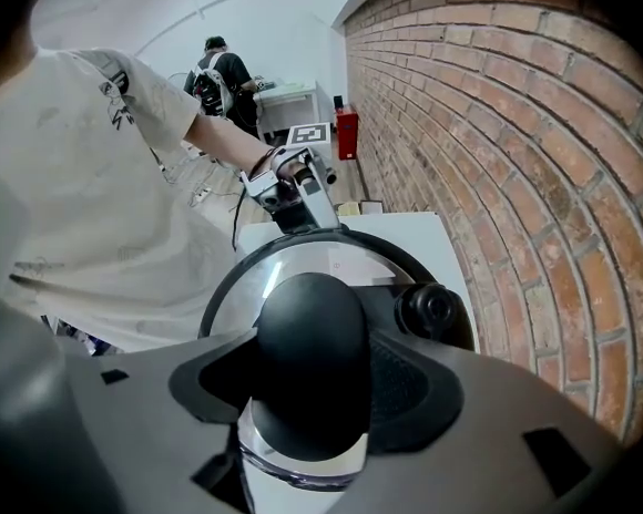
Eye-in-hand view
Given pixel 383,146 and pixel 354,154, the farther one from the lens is pixel 354,154.
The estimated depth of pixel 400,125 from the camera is 23.6 in.
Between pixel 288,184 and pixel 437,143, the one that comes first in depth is pixel 288,184.
